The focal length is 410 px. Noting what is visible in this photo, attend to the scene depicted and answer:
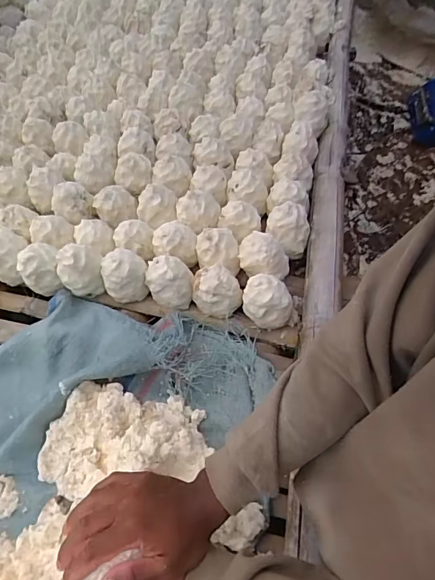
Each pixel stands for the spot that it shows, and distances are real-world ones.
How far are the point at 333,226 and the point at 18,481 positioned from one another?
2.296 ft

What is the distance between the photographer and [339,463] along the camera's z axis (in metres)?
0.421

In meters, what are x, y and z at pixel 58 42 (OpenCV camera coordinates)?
(-0.460, -0.717, 1.194)

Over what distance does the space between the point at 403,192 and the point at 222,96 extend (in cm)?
118.1

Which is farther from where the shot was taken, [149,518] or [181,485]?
[181,485]

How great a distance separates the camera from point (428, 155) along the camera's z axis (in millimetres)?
1953

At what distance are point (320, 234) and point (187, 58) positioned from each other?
0.660 metres

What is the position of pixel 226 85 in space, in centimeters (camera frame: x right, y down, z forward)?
(2.3, -52.2, 104.8)

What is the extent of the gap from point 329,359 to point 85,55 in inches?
44.87

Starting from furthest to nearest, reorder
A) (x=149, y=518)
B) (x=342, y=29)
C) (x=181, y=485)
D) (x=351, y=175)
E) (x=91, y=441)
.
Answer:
(x=342, y=29) → (x=351, y=175) → (x=91, y=441) → (x=181, y=485) → (x=149, y=518)

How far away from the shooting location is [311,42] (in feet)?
3.929

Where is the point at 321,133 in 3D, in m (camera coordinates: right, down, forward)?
(0.248, -0.372, 0.979)

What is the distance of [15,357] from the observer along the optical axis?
73.5cm

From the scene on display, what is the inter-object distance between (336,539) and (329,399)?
0.444 feet

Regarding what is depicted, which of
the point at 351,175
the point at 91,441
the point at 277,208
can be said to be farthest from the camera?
the point at 351,175

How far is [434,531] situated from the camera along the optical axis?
28.8cm

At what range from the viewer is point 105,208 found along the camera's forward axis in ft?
2.785

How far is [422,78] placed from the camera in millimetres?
2211

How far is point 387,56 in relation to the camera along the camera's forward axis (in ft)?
7.460

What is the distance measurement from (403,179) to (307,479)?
5.838 feet

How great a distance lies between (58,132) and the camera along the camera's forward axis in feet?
3.077

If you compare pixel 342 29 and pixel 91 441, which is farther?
pixel 342 29

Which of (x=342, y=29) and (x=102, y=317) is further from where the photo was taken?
(x=342, y=29)
